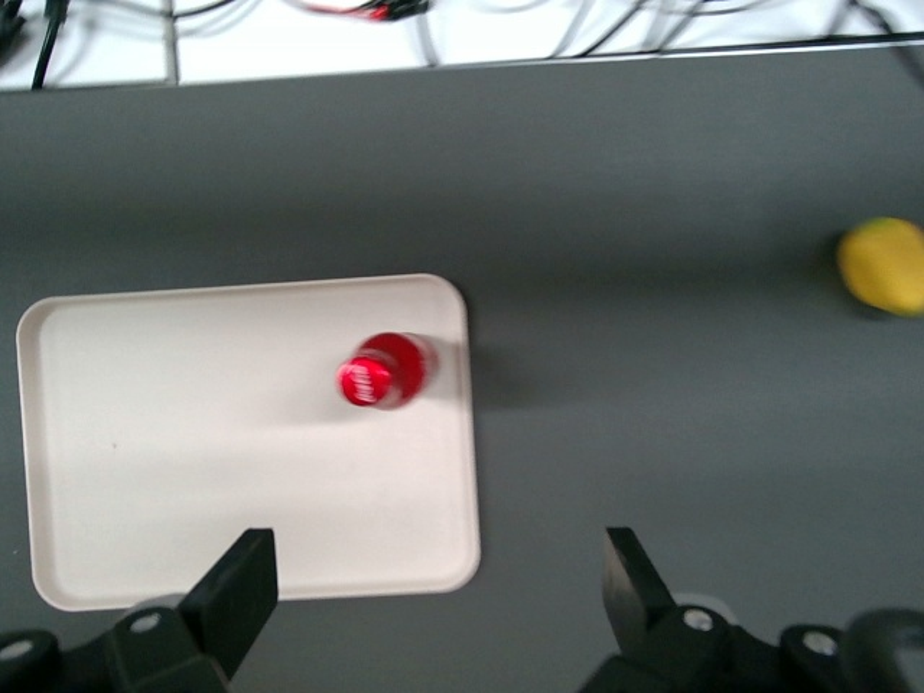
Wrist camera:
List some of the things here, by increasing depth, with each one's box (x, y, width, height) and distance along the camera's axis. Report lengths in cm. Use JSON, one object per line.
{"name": "red bottle", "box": [336, 332, 100, 77], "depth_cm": 30.5}
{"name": "yellow lemon", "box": [837, 218, 87, 98], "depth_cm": 42.8}
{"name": "white tray", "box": [17, 274, 462, 337], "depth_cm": 47.2}

